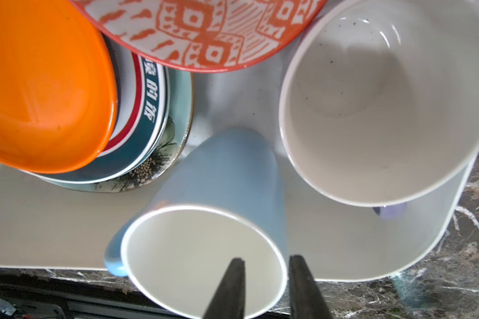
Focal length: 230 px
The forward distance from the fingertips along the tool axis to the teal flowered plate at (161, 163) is four inches.
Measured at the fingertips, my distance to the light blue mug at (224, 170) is two inches.
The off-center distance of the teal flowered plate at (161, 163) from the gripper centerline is three inches to the left.
